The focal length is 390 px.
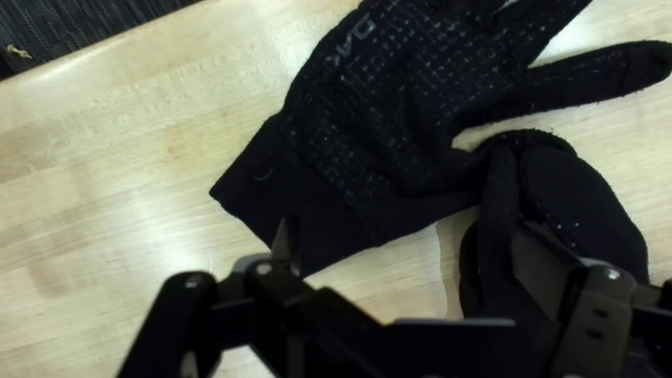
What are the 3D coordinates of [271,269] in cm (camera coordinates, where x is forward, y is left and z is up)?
(11.3, 1.9, -2.4)

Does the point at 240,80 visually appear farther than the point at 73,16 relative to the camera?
No

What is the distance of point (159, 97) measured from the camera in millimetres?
206

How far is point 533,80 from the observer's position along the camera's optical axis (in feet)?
0.544

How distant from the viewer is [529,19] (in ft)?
0.521

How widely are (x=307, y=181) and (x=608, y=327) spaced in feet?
0.455

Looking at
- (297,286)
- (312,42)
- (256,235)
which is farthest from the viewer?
(256,235)

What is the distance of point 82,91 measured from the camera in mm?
208

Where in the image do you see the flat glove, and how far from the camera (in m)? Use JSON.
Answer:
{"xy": [388, 116], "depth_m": 0.174}

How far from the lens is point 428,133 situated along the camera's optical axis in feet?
0.552

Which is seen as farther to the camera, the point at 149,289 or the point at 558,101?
the point at 149,289

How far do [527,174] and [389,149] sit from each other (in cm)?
6.0

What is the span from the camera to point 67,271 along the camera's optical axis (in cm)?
24.3

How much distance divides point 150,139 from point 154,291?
97 millimetres

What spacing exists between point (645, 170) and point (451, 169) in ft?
0.350

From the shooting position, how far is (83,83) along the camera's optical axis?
0.207 metres

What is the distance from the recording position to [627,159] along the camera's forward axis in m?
0.195

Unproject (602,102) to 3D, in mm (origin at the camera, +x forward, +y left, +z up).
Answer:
(187, -130, 42)
